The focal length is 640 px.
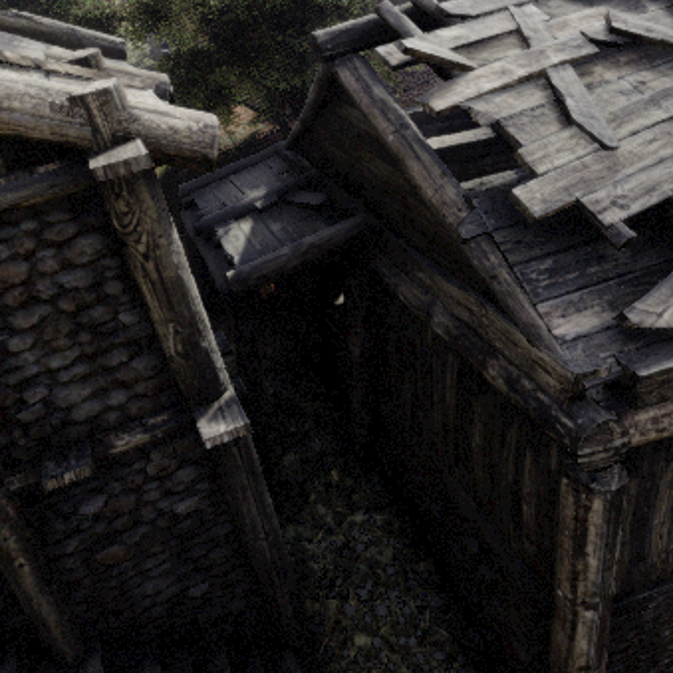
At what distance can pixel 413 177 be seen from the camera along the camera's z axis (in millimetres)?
7461

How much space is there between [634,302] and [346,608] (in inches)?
251

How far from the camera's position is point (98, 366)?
6.35 metres

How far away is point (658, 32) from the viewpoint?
795 centimetres

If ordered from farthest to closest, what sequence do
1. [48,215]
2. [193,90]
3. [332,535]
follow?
[193,90]
[332,535]
[48,215]

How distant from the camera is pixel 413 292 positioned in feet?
28.2

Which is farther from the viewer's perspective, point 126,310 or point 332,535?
point 332,535

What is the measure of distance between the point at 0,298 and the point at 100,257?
97 cm

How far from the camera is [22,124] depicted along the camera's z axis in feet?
16.0

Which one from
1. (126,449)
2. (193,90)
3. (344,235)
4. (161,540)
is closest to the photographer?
(126,449)

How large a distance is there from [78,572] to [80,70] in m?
5.61

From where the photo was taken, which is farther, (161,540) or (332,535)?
(332,535)

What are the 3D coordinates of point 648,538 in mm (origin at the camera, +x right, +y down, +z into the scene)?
(3199, 2026, 7418)

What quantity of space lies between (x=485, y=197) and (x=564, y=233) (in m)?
0.90

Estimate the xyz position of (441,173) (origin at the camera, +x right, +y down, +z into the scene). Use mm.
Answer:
(1206, -1918, 7332)

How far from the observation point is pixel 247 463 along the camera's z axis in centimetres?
754

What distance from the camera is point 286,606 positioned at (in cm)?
904

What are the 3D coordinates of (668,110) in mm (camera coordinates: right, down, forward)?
(3705, -2583, 7250)

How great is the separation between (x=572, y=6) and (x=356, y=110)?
3130 millimetres

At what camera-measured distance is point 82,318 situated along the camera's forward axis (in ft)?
19.8

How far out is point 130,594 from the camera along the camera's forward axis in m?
7.95

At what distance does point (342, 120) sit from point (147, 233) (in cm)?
457

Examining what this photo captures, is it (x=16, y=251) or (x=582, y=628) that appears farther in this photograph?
(x=582, y=628)
